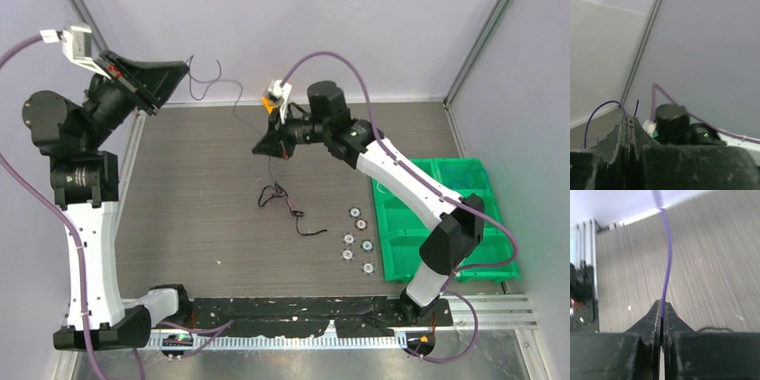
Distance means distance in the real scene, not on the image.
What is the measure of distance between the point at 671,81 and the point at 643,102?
0.789ft

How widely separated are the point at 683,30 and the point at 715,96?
351 mm

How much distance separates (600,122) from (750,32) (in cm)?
81.7

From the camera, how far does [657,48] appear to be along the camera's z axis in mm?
1007

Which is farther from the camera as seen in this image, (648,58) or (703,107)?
(648,58)

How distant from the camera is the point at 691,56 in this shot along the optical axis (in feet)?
3.078

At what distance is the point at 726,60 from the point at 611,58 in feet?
1.741

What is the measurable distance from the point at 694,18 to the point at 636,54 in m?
0.360

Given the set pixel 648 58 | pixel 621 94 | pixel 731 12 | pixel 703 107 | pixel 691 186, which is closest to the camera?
pixel 691 186

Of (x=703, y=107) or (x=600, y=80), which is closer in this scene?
(x=600, y=80)

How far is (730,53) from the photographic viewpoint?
2.829ft

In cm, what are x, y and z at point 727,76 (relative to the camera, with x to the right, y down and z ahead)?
(27.3, -8.1, 88.8)

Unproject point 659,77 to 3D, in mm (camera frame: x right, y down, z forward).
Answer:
(-33, -98, 1038)

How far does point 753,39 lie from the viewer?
0.817m

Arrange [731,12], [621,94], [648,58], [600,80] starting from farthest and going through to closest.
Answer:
1. [621,94]
2. [648,58]
3. [600,80]
4. [731,12]

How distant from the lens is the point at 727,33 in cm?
85.1

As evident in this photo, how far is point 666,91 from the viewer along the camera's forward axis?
40.91 inches

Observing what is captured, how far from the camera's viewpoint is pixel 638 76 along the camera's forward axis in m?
1.100

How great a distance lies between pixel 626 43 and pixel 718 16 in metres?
0.437

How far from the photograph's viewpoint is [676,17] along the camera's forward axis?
93.0cm

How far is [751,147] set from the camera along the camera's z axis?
17.77 inches

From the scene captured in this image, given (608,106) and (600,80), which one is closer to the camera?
(600,80)

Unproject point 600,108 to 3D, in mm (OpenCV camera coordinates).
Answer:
(-371, 77, 1008)
